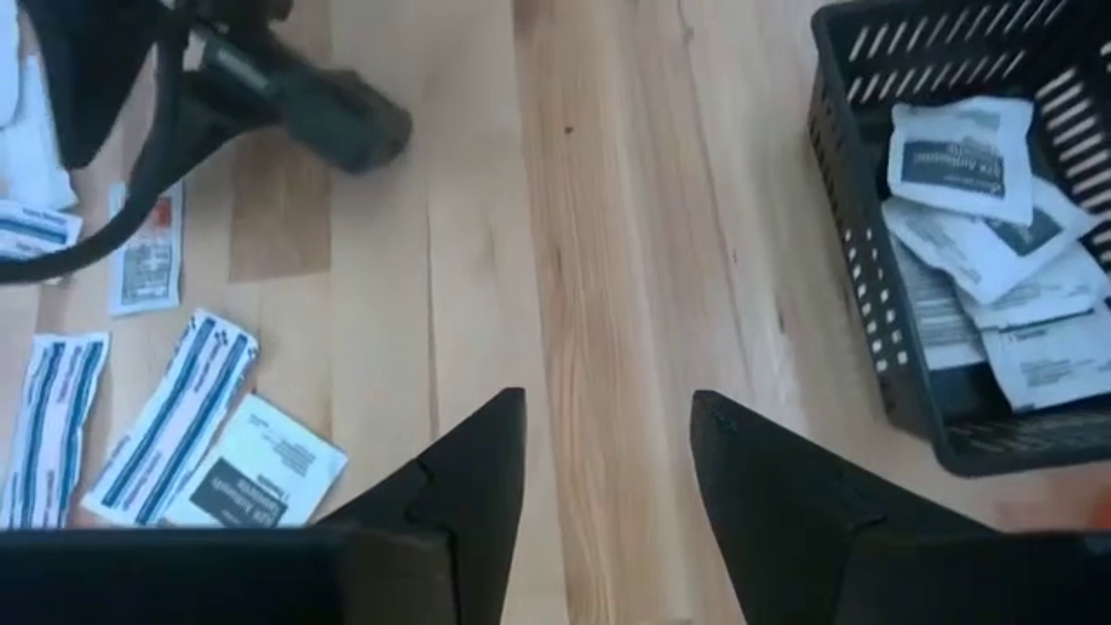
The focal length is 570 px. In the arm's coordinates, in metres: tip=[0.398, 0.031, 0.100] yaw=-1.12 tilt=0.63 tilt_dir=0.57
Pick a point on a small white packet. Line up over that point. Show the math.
Small white packet: pixel (1047, 356)
Going straight down, the gripper lands at: (609, 435)
Offset right in the image ≈ 0.154 m
Offset up in the image ≈ 0.025 m
Image right, in the arm's axes = (cos(yaw), sin(yaw)) = (cos(-1.12), sin(-1.12)) = (0.436, -0.900)
Image up, in the arm's axes = (-sin(yaw), cos(yaw)) = (0.900, 0.436)
Move = offset right * image right + offset up * image up = 0.154 * (0.436, -0.900) + 0.025 * (0.900, 0.436) = (0.090, -0.128) m
Target = tip + move = (0.398, 0.031) + (0.090, -0.128) = (0.488, -0.097) m
Length of the move = sqrt(0.090^2 + (-0.128)^2) = 0.156 m
Lined up already (within 0.02 m)? 0.156 >= 0.02, so no
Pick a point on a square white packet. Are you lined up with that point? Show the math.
Square white packet: pixel (1066, 287)
Going straight down, the gripper lands at: (609, 435)
Offset right in the image ≈ 0.164 m
Offset up in the image ≈ 0.050 m
Image right, in the arm's axes = (cos(yaw), sin(yaw)) = (cos(-1.12), sin(-1.12)) = (0.436, -0.900)
Image up, in the arm's axes = (-sin(yaw), cos(yaw)) = (0.900, 0.436)
Move = offset right * image right + offset up * image up = 0.164 * (0.436, -0.900) + 0.050 * (0.900, 0.436) = (0.117, -0.126) m
Target = tip + move = (0.398, 0.031) + (0.117, -0.126) = (0.515, -0.095) m
Length of the move = sqrt(0.117^2 + (-0.126)^2) = 0.172 m
Lined up (within 0.02 m)? 0.172 >= 0.02, so no
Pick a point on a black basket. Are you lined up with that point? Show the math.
Black basket: pixel (908, 51)
Going straight down, the gripper lands at: (609, 435)
Offset right in the image ≈ 0.111 m
Offset up in the image ≈ 0.133 m
Image right, in the arm's axes = (cos(yaw), sin(yaw)) = (cos(-1.12), sin(-1.12)) = (0.436, -0.900)
Image up, in the arm's axes = (-sin(yaw), cos(yaw)) = (0.900, 0.436)
Move = offset right * image right + offset up * image up = 0.111 * (0.436, -0.900) + 0.133 * (0.900, 0.436) = (0.168, -0.042) m
Target = tip + move = (0.398, 0.031) + (0.168, -0.042) = (0.566, -0.011) m
Length of the move = sqrt(0.168^2 + (-0.042)^2) = 0.173 m
Lined up (within 0.02 m)? 0.173 >= 0.02, so no
